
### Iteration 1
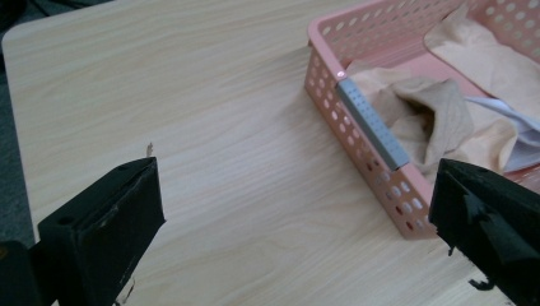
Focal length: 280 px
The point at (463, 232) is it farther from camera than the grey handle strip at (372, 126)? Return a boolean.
false


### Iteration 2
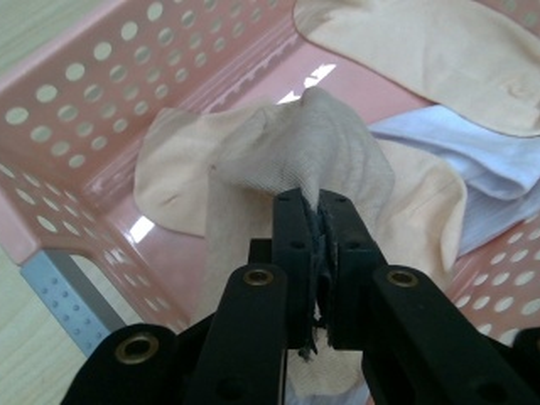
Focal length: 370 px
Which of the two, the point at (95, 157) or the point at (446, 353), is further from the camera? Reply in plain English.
Out of the point at (95, 157) and the point at (446, 353), the one further from the camera is the point at (95, 157).

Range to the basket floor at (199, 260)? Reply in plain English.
The basket floor at (199, 260) appears at a camera distance of 0.205 metres.

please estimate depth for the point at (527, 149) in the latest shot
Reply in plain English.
The camera's distance to the point at (527, 149) in the latest shot comes out to 0.196 metres.

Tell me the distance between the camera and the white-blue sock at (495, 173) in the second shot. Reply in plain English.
Measured from the camera, the white-blue sock at (495, 173) in the second shot is 0.181 metres away.


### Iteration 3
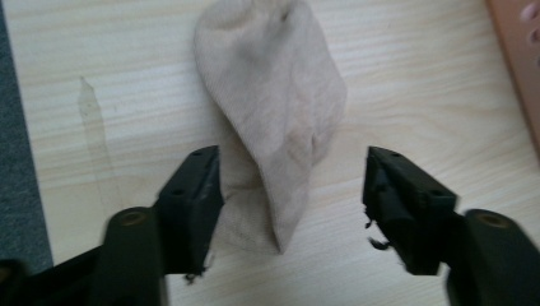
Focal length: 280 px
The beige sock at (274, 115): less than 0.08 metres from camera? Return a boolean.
false

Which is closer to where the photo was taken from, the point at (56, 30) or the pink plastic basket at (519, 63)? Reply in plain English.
Between the point at (56, 30) and the pink plastic basket at (519, 63), the lens is nearest to the point at (56, 30).


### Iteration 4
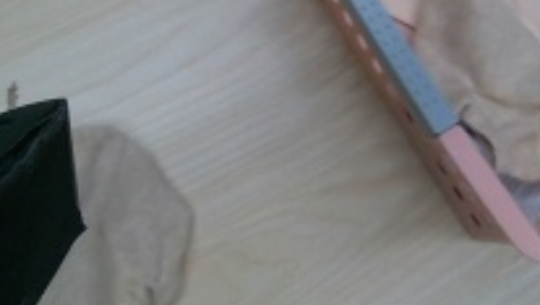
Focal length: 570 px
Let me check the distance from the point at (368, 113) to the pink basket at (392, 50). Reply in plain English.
The distance of the point at (368, 113) from the pink basket at (392, 50) is about 0.083 metres.

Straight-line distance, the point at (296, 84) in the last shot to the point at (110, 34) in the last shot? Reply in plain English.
The estimated distance from the point at (110, 34) in the last shot to the point at (296, 84) in the last shot is 0.108 metres.

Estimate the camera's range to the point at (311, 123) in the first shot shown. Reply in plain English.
The distance from the camera to the point at (311, 123) in the first shot shown is 0.295 metres.

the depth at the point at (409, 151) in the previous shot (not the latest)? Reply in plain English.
The camera is separated from the point at (409, 151) in the previous shot (not the latest) by 0.171 metres.

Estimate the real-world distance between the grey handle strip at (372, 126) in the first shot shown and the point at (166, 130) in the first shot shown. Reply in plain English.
From the grey handle strip at (372, 126) in the first shot shown to the point at (166, 130) in the first shot shown it is 0.199 metres.

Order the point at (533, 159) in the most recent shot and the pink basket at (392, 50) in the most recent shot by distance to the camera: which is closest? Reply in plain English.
Looking at the point at (533, 159) in the most recent shot and the pink basket at (392, 50) in the most recent shot, what sits nearer the lens is the pink basket at (392, 50) in the most recent shot.

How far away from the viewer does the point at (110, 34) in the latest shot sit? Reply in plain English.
From the lens, the point at (110, 34) in the latest shot is about 0.316 metres away.

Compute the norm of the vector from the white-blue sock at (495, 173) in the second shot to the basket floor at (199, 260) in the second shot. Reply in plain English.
From the white-blue sock at (495, 173) in the second shot to the basket floor at (199, 260) in the second shot it is 0.161 metres.

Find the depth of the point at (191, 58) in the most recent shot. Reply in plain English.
The depth at the point at (191, 58) in the most recent shot is 0.313 metres.

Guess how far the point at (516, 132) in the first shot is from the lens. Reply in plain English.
The camera is separated from the point at (516, 132) in the first shot by 0.264 metres.

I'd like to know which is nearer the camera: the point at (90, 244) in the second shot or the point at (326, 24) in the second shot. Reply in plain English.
Depth-wise, of the point at (90, 244) in the second shot and the point at (326, 24) in the second shot, the nearer is the point at (90, 244) in the second shot.

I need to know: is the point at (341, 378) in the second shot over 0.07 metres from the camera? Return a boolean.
true

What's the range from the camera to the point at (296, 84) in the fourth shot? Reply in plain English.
The estimated depth of the point at (296, 84) in the fourth shot from the camera is 0.311 metres.

